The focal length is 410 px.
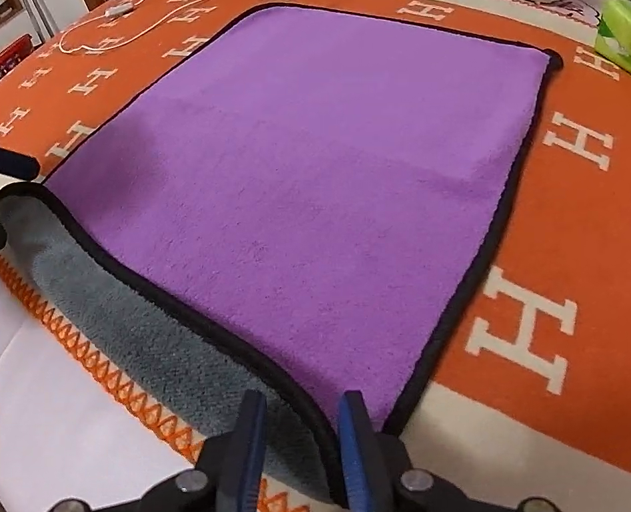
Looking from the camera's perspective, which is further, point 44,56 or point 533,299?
point 44,56

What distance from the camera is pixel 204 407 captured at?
13.8cm

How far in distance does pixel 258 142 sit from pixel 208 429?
16.6 centimetres

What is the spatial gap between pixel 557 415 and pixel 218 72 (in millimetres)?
318

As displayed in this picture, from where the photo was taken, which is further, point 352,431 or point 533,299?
point 533,299

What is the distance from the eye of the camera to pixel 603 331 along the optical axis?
14.8 centimetres

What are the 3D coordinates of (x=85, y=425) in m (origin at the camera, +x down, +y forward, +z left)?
(0.076, 0.155, 0.107)

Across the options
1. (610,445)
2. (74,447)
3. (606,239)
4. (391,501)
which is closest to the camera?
(391,501)

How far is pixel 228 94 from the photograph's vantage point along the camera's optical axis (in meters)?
0.276

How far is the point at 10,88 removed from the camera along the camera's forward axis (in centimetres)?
43.3

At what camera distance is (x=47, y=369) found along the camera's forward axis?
17.3 cm

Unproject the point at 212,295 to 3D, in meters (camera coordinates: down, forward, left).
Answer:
(0.017, 0.181, 0.047)

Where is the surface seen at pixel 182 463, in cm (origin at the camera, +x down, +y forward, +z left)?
(8.2, 14.2, 5.3)

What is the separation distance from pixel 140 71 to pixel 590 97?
39.6cm

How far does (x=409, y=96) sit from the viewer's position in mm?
247

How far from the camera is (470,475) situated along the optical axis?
0.413 feet

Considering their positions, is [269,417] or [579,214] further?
[579,214]

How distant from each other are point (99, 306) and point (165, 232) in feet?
0.180

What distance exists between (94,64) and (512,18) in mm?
458

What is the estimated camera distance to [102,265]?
18.6 cm

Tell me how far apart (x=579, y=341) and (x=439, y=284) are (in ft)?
0.228

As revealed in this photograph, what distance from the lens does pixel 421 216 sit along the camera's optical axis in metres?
0.190

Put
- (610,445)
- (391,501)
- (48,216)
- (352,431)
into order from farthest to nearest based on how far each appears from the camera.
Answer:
1. (48,216)
2. (610,445)
3. (352,431)
4. (391,501)
